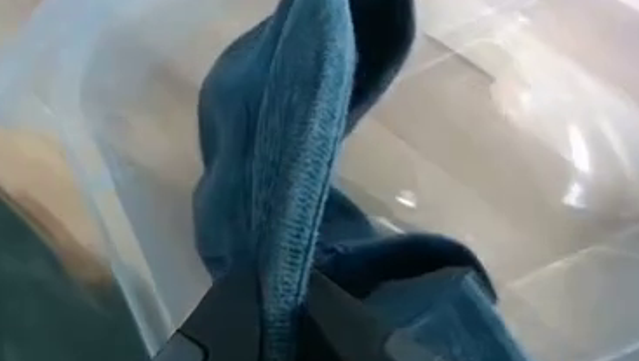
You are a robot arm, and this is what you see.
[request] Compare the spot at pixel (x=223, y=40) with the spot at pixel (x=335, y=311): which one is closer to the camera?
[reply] The spot at pixel (x=335, y=311)
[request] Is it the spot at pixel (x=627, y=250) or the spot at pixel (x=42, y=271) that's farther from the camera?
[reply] The spot at pixel (x=627, y=250)
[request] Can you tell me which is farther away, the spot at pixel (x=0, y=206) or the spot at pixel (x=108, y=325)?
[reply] The spot at pixel (x=0, y=206)
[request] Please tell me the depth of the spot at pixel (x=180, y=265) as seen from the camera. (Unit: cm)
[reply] Approximately 30.4 centimeters
